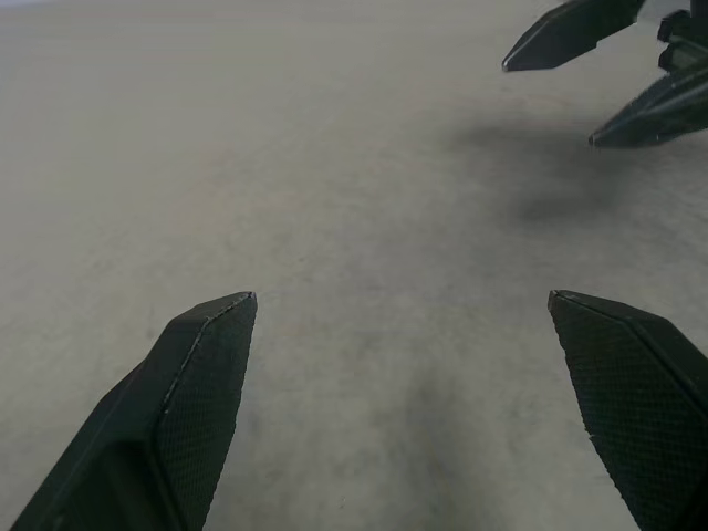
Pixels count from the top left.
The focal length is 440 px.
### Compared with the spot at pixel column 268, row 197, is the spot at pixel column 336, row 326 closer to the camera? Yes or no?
Yes

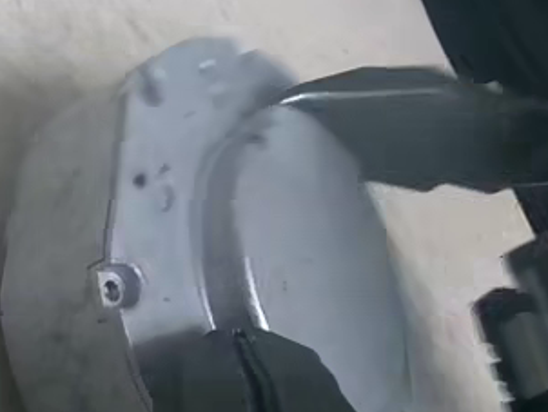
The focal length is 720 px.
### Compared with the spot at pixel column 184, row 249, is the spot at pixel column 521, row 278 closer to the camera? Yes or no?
No

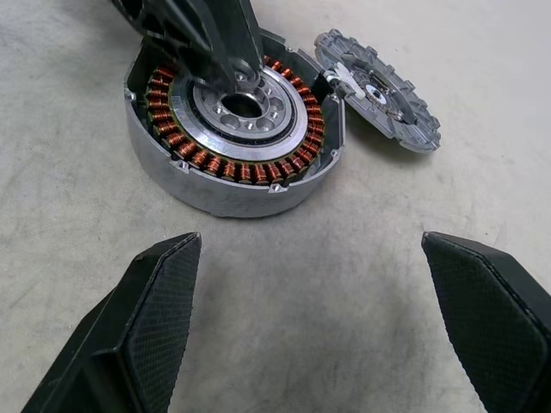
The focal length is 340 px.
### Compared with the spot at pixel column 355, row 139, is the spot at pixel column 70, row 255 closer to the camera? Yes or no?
Yes

